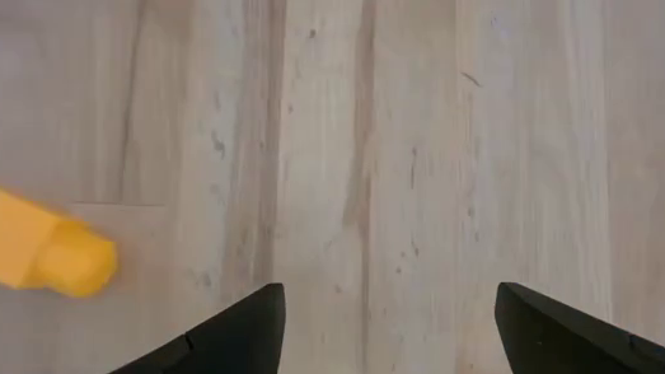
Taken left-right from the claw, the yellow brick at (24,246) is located 14 cm left.
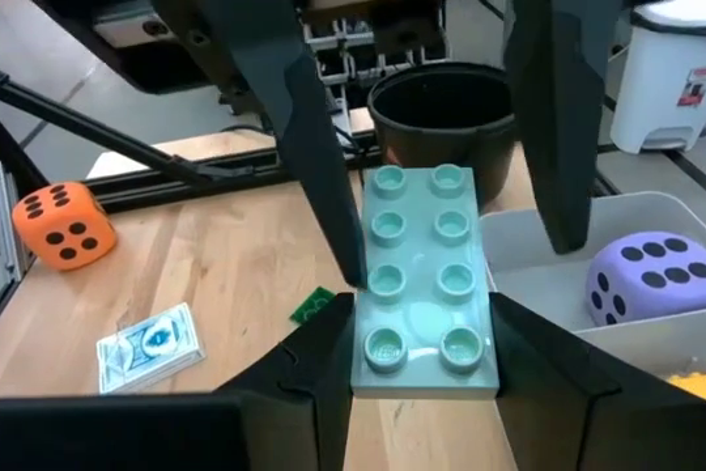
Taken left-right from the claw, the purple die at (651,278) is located 20 cm right.
